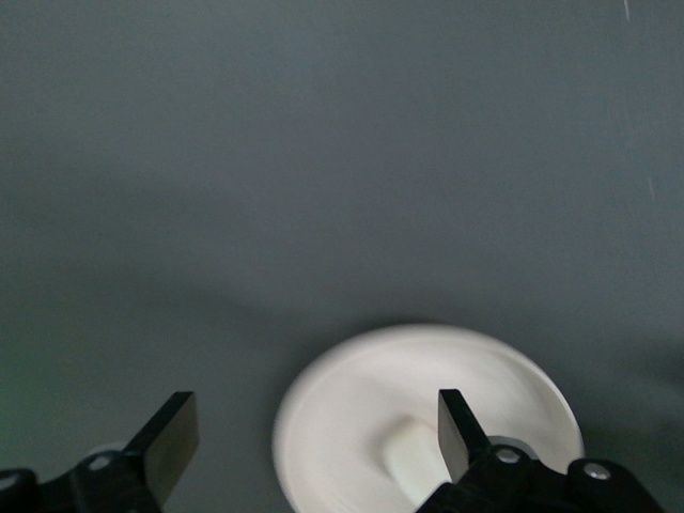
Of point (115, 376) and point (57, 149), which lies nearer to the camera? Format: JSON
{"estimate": "point (57, 149)"}
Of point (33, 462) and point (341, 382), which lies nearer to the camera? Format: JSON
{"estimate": "point (341, 382)"}
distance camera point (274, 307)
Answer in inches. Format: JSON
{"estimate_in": 11}
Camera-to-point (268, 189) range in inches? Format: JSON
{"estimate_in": 10}
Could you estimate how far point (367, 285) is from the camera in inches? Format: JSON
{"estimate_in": 11}
